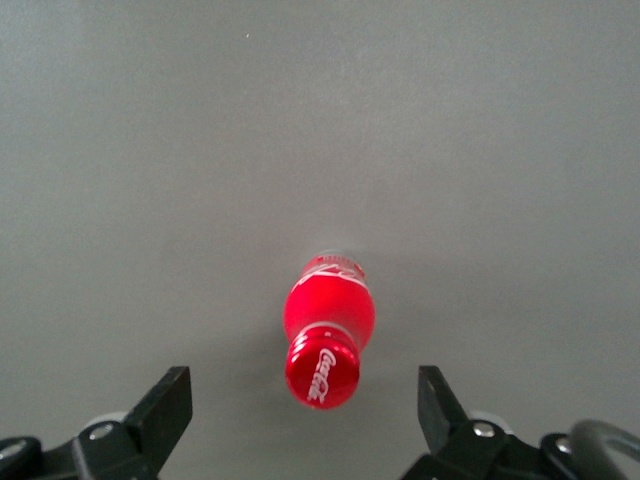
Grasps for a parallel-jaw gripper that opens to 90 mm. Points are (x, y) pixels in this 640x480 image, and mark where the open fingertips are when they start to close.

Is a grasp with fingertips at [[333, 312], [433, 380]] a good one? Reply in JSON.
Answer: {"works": false, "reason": "finger_hits_object"}

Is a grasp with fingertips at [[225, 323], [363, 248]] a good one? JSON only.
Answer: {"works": false, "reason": "slips"}

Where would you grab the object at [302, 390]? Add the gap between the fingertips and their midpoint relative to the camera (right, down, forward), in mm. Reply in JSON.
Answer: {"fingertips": [[266, 323], [388, 330]], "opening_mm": 50, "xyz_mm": [1, 36, 159]}

